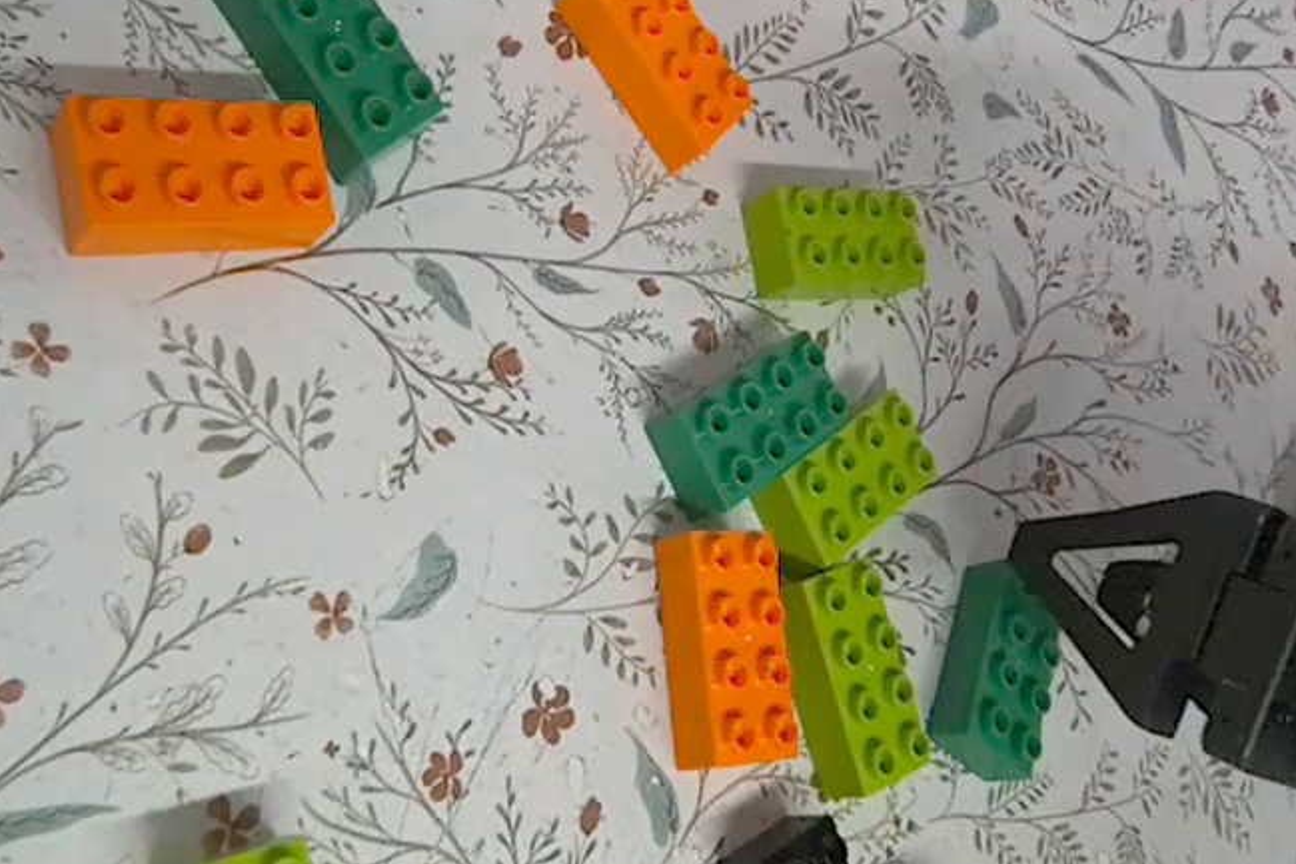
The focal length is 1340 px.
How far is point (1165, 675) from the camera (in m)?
0.408
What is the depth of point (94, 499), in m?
0.320
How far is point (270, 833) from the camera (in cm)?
32.6
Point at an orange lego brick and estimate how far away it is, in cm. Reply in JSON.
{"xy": [168, 172], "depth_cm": 32.3}
